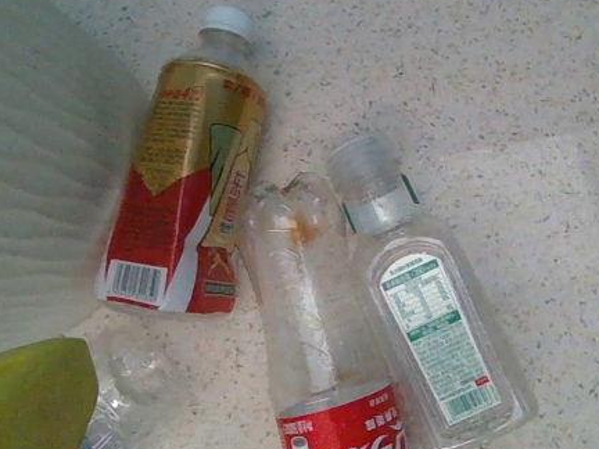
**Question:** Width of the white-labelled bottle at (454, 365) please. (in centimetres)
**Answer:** Around 5.6 centimetres across.

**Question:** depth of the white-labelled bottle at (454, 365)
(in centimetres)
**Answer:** Somewhere near 24.8 centimetres.

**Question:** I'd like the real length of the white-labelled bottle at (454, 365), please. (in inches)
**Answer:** around 6.2 inches

